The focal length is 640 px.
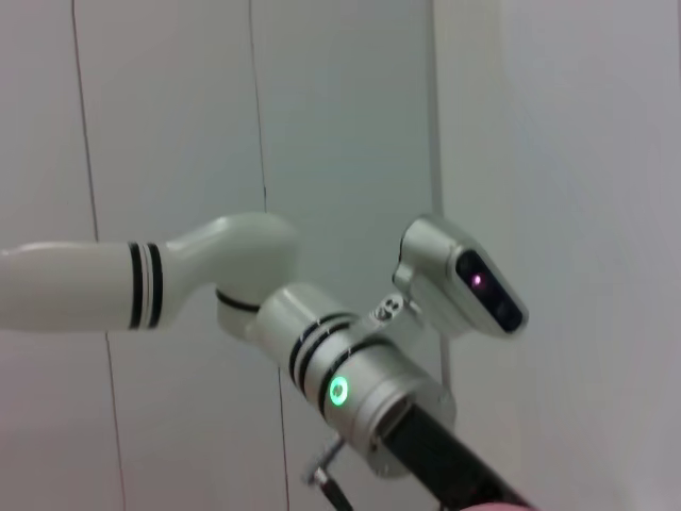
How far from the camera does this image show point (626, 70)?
59.3 cm

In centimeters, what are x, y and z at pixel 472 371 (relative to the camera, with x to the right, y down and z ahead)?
(19.7, 17.7, 101.1)

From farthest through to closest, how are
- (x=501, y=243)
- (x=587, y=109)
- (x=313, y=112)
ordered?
(x=313, y=112) → (x=501, y=243) → (x=587, y=109)

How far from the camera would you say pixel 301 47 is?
1.255 m

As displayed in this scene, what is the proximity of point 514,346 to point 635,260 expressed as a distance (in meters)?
0.284

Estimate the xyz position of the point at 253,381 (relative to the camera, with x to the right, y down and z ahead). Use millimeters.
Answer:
(-200, 264, 1376)

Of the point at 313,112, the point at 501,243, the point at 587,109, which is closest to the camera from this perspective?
the point at 587,109

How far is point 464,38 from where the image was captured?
91.9 centimetres

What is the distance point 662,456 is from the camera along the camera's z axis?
1.957 ft

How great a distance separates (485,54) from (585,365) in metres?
0.424

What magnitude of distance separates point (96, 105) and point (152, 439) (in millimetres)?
705

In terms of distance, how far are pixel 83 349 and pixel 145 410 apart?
18.2 cm

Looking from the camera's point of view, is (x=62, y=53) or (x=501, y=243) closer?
(x=501, y=243)

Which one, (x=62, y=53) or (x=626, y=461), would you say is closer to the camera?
(x=626, y=461)

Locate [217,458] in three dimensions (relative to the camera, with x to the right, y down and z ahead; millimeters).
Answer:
(-283, 437, 1412)

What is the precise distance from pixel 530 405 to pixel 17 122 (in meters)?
1.104

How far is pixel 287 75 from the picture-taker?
4.144 feet

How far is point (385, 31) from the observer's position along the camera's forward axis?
1.231m

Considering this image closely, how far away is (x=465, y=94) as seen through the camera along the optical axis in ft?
3.061

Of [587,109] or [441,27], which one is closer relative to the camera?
[587,109]

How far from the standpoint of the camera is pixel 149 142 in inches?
50.92

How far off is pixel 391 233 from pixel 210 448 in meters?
0.615

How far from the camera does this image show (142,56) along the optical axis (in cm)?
127.1
